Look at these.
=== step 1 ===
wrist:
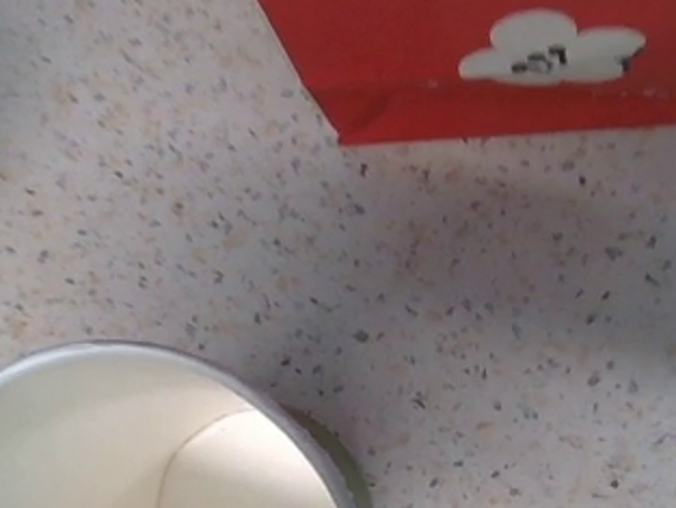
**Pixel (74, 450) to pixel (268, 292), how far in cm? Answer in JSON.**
{"value_cm": 8.1}

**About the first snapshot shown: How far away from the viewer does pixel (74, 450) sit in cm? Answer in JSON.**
{"value_cm": 18.7}

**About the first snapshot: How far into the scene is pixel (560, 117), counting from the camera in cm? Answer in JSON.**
{"value_cm": 23.0}

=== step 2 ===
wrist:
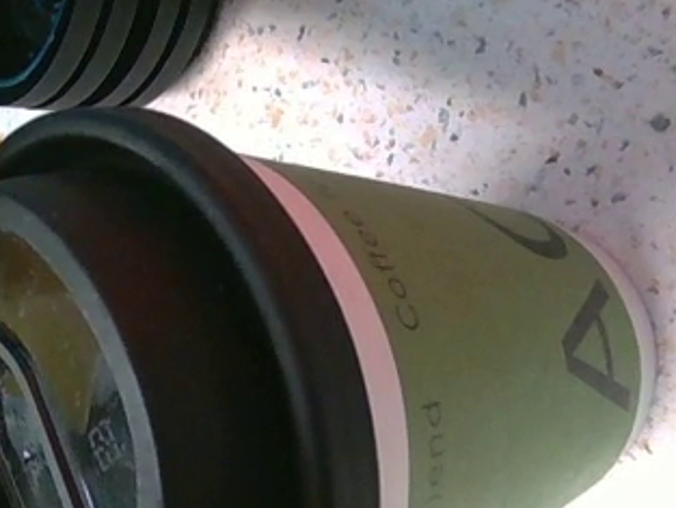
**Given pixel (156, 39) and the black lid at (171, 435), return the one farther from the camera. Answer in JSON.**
{"value": "pixel (156, 39)"}

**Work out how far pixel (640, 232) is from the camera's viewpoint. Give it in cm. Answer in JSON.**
{"value_cm": 17.8}

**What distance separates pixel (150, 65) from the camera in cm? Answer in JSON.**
{"value_cm": 25.0}

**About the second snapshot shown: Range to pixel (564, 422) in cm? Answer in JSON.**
{"value_cm": 13.8}

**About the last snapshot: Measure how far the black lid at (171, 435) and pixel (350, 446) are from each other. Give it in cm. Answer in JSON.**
{"value_cm": 1.9}

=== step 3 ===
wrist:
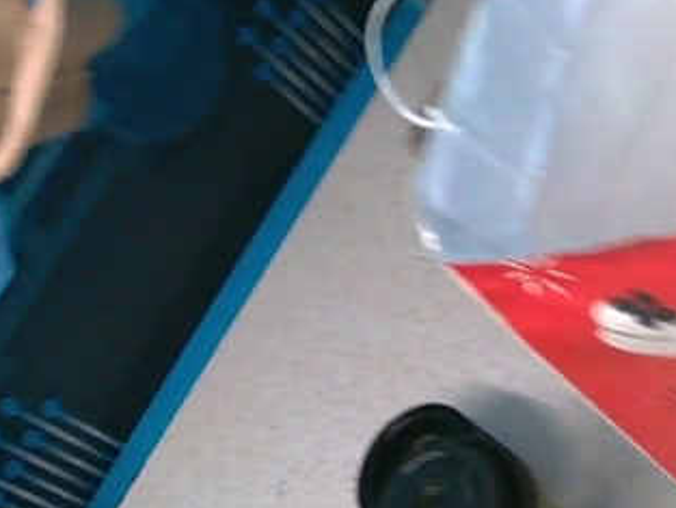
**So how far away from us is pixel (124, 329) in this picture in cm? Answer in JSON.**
{"value_cm": 88.4}

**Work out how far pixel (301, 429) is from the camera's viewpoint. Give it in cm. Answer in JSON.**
{"value_cm": 70.0}

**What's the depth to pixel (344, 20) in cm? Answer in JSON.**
{"value_cm": 99.2}

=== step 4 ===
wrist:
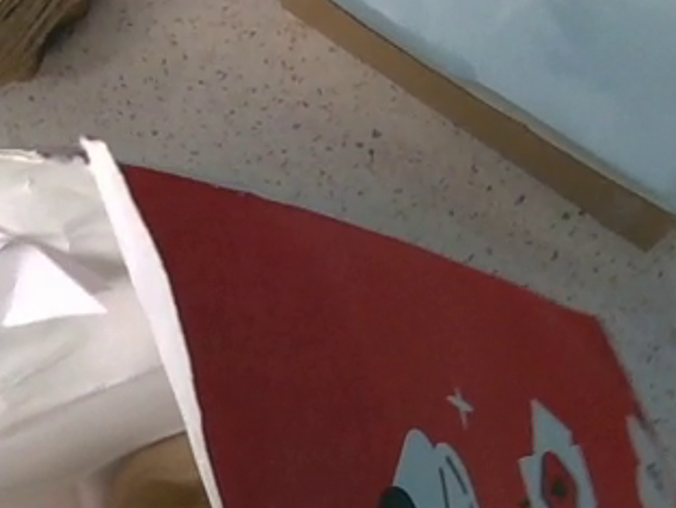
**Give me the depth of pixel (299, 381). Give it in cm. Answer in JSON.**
{"value_cm": 10.6}

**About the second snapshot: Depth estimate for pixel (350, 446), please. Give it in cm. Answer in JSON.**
{"value_cm": 8.6}

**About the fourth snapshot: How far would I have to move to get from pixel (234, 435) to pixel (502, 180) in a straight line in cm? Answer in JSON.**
{"value_cm": 31.4}

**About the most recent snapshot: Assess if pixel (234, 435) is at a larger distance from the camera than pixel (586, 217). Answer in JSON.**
{"value": false}

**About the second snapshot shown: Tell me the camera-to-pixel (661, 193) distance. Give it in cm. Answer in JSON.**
{"value_cm": 17.5}

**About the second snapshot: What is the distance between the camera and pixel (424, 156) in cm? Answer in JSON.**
{"value_cm": 21.3}

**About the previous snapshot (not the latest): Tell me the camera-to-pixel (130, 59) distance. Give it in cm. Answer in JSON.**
{"value_cm": 85.3}

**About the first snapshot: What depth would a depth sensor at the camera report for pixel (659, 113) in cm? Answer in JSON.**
{"value_cm": 22.8}

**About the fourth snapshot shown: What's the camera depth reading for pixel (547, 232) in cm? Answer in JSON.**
{"value_cm": 38.3}

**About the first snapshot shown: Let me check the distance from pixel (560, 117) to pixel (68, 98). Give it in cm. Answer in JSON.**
{"value_cm": 15.0}

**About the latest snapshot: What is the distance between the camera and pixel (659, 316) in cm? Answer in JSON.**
{"value_cm": 36.8}

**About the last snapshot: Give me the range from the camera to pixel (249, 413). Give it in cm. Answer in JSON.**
{"value_cm": 9.6}

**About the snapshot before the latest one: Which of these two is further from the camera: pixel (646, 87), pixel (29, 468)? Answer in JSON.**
{"value": "pixel (29, 468)"}

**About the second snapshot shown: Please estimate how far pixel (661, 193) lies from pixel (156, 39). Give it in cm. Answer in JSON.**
{"value_cm": 14.3}

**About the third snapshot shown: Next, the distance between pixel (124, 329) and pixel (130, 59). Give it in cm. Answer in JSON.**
{"value_cm": 28.0}

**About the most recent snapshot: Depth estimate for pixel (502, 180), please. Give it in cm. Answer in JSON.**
{"value_cm": 39.0}

